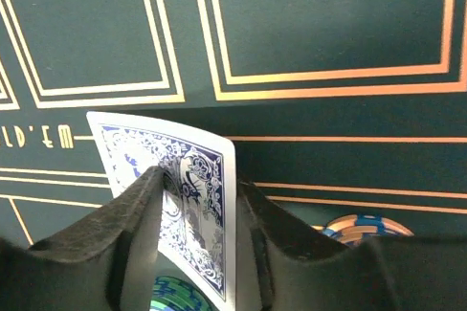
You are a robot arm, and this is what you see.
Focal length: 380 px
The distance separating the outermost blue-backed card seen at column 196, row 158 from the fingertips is 25 mm.
